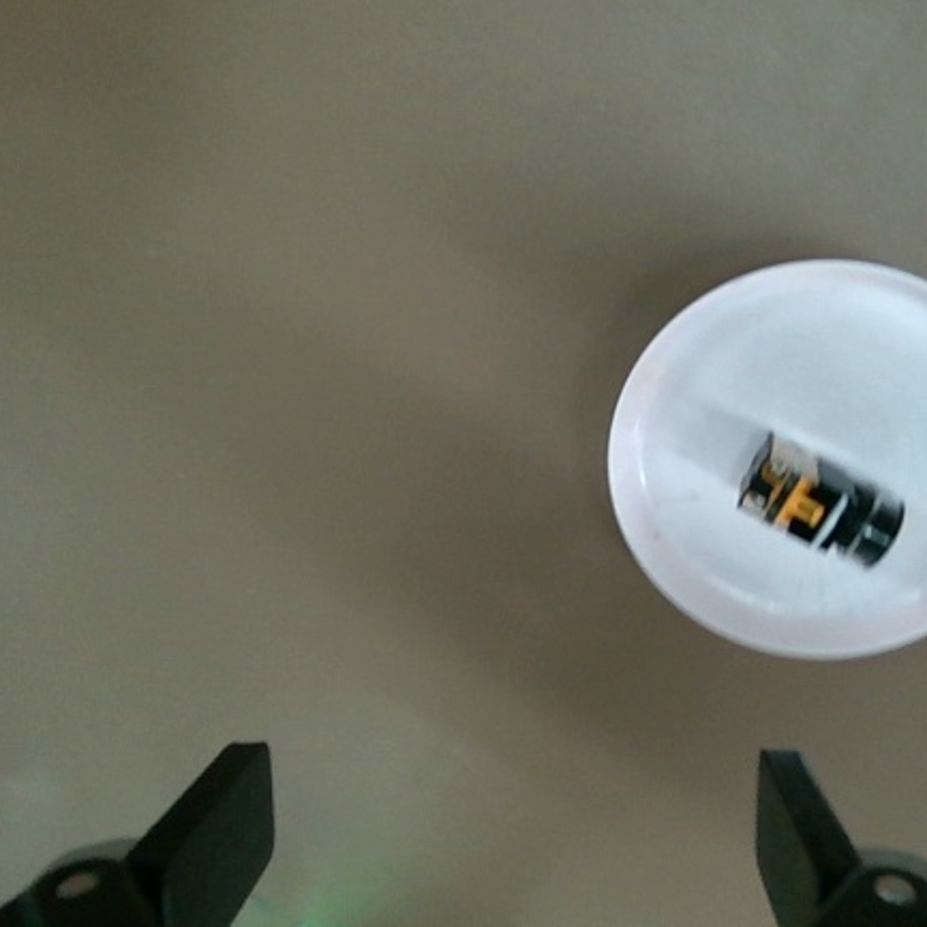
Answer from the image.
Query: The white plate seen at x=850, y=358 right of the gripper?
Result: yes
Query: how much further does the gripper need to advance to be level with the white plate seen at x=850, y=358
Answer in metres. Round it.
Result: 0.20 metres
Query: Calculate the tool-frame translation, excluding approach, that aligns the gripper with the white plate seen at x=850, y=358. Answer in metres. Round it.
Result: 0.13 metres right / 0.08 metres up
